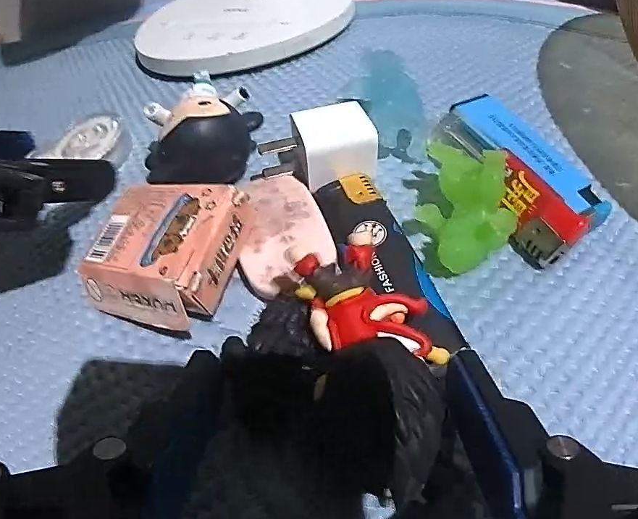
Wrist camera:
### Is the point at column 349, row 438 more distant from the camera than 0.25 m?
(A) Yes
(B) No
B

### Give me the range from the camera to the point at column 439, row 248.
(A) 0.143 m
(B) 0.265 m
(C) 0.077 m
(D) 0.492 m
A

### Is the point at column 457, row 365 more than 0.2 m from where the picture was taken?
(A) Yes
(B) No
B

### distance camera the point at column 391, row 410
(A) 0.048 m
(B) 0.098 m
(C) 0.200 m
B

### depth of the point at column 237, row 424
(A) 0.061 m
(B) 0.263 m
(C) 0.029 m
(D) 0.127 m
D

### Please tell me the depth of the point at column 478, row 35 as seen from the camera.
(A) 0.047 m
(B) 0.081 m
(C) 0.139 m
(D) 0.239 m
D

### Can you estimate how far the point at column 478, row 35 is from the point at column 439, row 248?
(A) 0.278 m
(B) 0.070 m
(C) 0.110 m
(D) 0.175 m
D

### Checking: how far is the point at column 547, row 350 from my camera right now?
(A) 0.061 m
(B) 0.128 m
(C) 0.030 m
B

